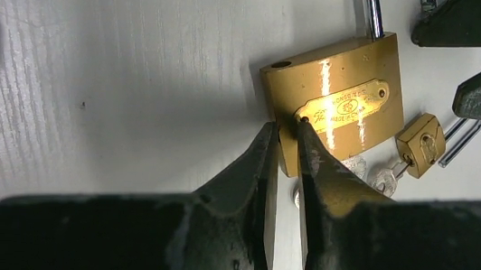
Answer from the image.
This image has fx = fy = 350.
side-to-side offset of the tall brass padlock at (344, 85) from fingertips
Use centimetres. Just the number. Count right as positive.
+2.5
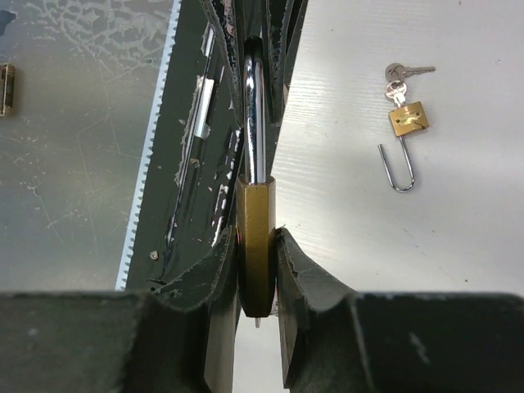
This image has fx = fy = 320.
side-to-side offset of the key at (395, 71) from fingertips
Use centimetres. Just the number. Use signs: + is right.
+13.5
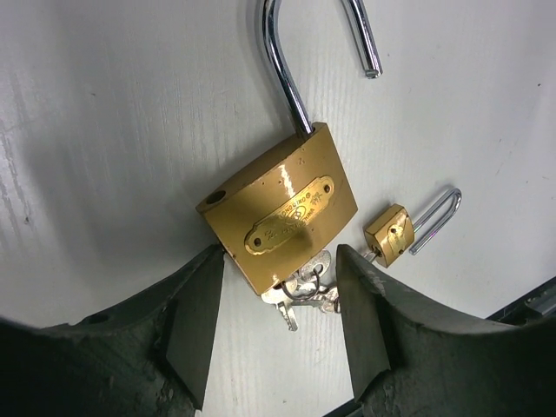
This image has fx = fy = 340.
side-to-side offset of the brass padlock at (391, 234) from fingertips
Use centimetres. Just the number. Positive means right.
+6.3
